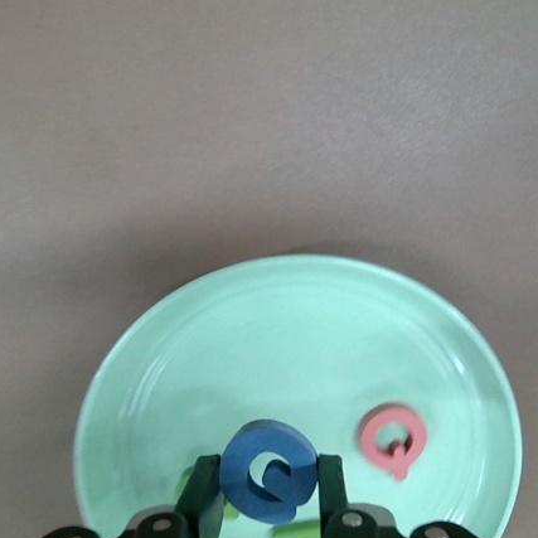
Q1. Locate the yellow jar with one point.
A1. Not found.

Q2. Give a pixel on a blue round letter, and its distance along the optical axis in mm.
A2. [269, 471], 151 millimetres

